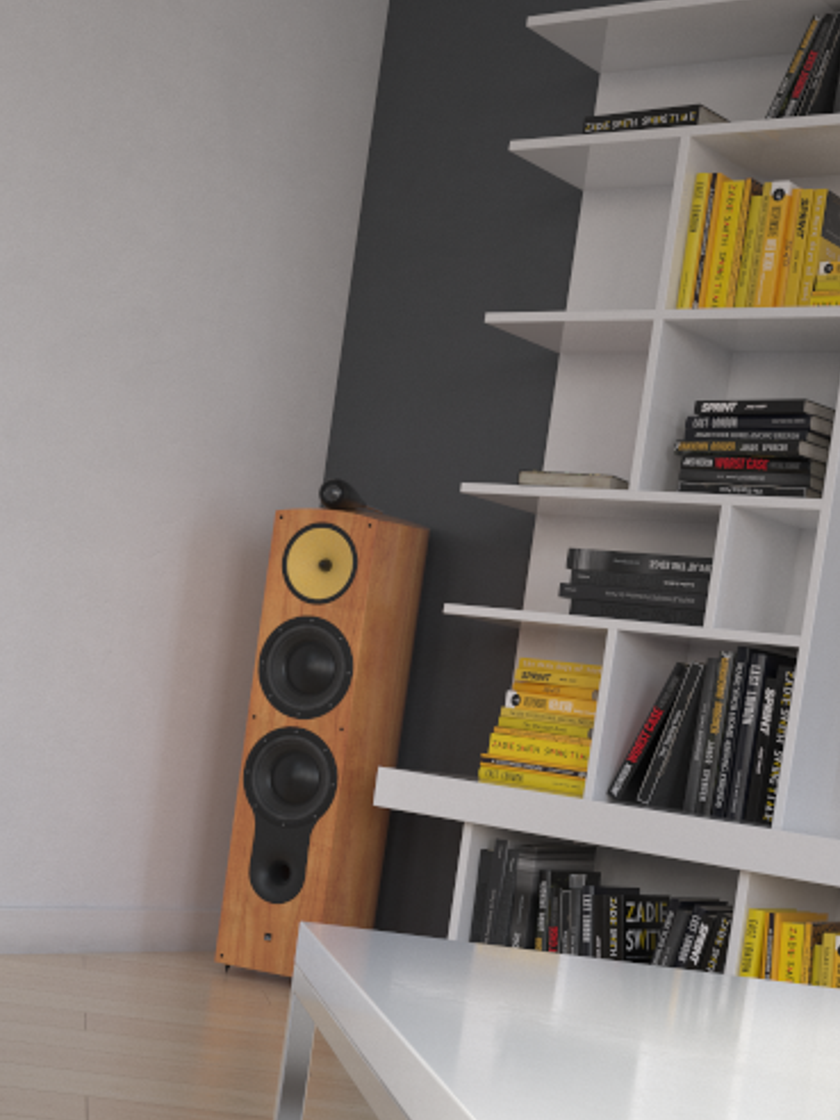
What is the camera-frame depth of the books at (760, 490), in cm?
389.3
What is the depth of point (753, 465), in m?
3.89
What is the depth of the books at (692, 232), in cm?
398.0
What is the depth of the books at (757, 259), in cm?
390.7
